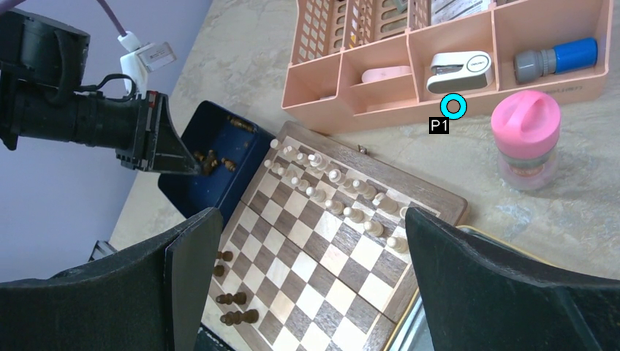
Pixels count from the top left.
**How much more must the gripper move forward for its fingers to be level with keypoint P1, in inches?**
7.8

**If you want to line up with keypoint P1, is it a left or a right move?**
right

